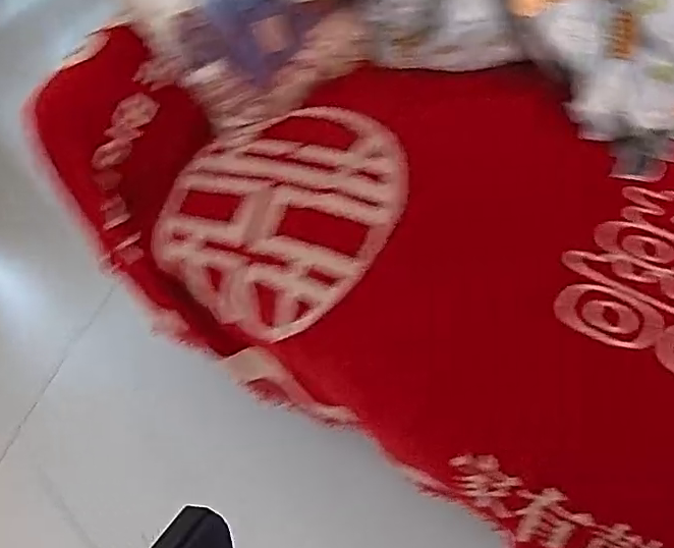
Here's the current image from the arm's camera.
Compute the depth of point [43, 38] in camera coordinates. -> 2.433 m, roughly.
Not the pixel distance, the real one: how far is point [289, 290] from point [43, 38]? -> Straight line: 2.460 m.
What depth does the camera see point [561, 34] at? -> 0.535 m or so.
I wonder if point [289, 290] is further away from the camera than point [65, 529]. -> No.
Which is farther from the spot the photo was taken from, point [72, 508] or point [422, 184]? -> That's point [72, 508].
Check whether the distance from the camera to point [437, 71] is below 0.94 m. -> Yes.
